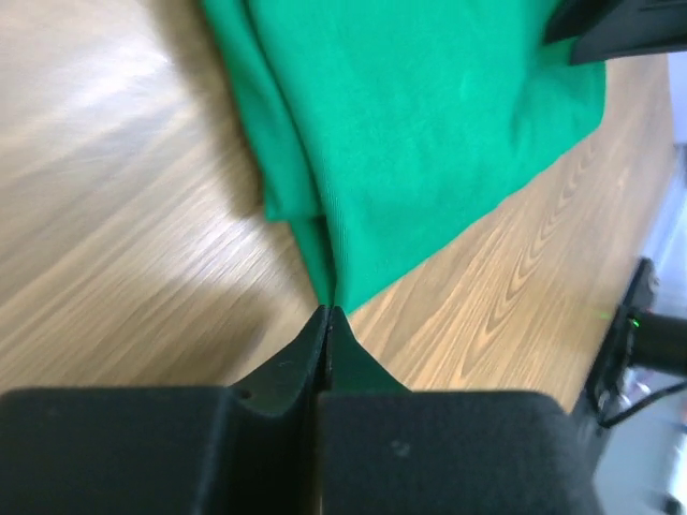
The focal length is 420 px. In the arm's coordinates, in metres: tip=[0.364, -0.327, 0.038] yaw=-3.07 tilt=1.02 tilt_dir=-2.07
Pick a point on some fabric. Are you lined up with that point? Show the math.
Fabric: pixel (397, 117)
Spot straight below the gripper: (284, 299)
Error right in the picture ≈ 0.047 m
Error up in the picture ≈ 0.076 m
Picture right, in the arm's axes = (cos(yaw), sin(yaw)) = (cos(-3.07), sin(-3.07)) = (-0.997, -0.072)
Picture up, in the arm's axes = (-sin(yaw), cos(yaw)) = (0.072, -0.997)
Move = error right × picture right + error up × picture up = 0.047 × (-0.997, -0.072) + 0.076 × (0.072, -0.997) = (-0.041, -0.079) m
Goal = tip + move = (0.364, -0.327) + (-0.041, -0.079) = (0.323, -0.406) m
Distance to move = √((-0.041)² + (-0.079)²) = 0.089 m
Lined up (within 0.02 m)? 0.089 ≥ 0.02, so no
